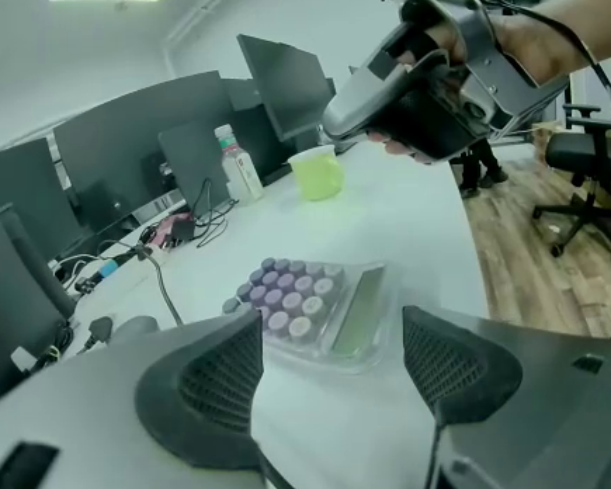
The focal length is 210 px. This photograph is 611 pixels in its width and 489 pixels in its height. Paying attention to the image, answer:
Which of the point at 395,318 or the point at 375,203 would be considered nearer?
the point at 395,318

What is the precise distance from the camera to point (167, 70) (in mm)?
2375

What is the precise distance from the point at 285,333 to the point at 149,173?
69.8 cm

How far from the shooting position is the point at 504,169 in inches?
57.80

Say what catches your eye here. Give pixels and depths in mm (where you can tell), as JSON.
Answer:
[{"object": "calculator", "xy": [318, 304], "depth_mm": 155}, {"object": "office chair", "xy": [596, 165]}]

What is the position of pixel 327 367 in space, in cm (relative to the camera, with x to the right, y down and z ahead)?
(1.3, 8.0, 13.1)

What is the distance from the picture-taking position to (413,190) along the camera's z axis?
0.980 ft

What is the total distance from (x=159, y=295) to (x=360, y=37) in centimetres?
258.6

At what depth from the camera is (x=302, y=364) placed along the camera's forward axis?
153 millimetres

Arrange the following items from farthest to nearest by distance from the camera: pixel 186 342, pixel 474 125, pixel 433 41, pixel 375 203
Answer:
pixel 375 203 → pixel 474 125 → pixel 433 41 → pixel 186 342

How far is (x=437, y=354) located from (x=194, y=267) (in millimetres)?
364

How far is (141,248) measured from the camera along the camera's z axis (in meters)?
0.38

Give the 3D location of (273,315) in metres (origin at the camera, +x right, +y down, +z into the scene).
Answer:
(-0.025, 0.054, 0.161)

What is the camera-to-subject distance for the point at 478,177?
4.580ft

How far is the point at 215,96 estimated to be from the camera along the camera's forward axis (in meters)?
0.64

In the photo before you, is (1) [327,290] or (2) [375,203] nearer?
(1) [327,290]

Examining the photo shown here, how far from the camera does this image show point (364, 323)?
133 millimetres

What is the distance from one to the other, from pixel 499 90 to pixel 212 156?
0.62 m
